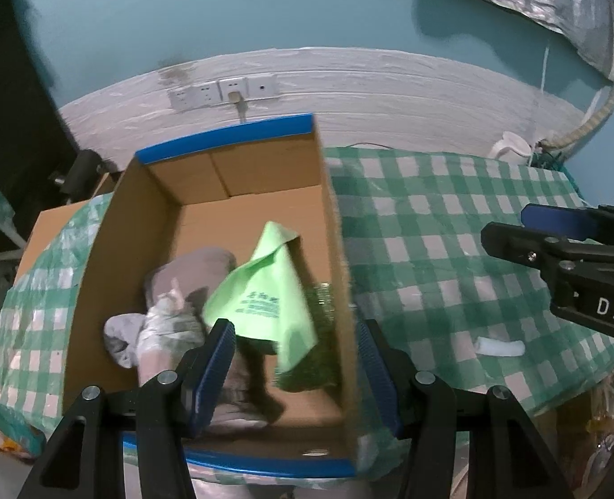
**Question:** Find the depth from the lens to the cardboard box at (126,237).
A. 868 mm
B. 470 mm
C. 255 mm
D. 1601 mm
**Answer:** C.

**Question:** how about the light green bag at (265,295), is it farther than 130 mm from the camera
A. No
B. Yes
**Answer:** B.

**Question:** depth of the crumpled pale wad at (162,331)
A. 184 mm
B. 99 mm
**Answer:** A.

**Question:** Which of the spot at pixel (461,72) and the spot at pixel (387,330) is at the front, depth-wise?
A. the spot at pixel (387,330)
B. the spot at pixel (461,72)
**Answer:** A.

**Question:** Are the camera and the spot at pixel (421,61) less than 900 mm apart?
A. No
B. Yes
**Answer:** B.

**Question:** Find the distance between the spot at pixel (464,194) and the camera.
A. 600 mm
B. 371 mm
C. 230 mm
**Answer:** B.

